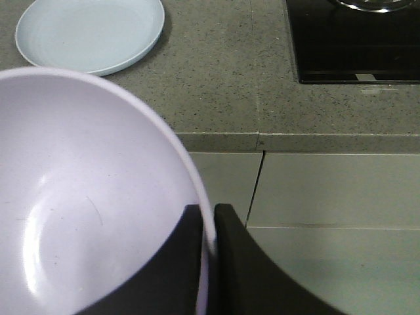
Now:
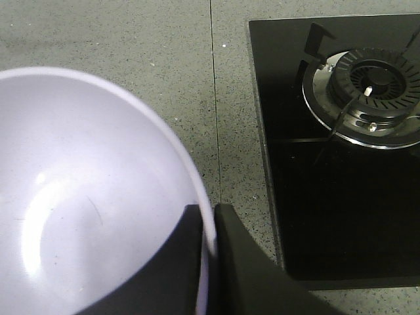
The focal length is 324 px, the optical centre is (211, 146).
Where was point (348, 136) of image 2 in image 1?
[341, 1]
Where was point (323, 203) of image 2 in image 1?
[320, 36]
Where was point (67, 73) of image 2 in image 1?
moved
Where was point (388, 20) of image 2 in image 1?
out of view
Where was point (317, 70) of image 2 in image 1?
out of view
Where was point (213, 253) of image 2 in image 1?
on the gripper
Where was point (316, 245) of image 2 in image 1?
[313, 56]
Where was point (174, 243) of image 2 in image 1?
on the gripper
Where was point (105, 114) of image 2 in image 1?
moved
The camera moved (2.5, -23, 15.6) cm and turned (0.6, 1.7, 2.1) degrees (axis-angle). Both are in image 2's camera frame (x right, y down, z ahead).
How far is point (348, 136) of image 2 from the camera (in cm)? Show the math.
Same point in image 1: (341, 1)
Lens distortion: small
Corrected for the turn = (341, 1) rotated by (-0.6, -1.7, -2.1) degrees = (324, 2)
Parallax in y = 2 − 136 = -134 px
Pixels from centre = 2 − 146 = -144 px
Depth = (focal length × move down − pixels from centre × move ahead) ÷ parallax = (324 × (-23) − (-144) × 15.6) ÷ (-134) = (-7452 − (-2246.4)) ÷ (-134) = -5205.6 ÷ (-134) = 38.8 cm
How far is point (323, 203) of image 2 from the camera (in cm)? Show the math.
Same point in image 1: (320, 36)
Lens distortion: small
Corrected for the turn = (320, 36) rotated by (-0.6, -1.7, -2.1) degrees = (305, 37)
Parallax in y = 37 − 203 = -166 px
Pixels from centre = 37 − 146 = -109 px
Depth = (focal length × move down − pixels from centre × move ahead) ÷ parallax = (324 × (-23) − (-109) × 15.6) ÷ (-166) = (-7452 − (-1700.4)) ÷ (-166) = -5751.6 ÷ (-166) = 34.6 cm
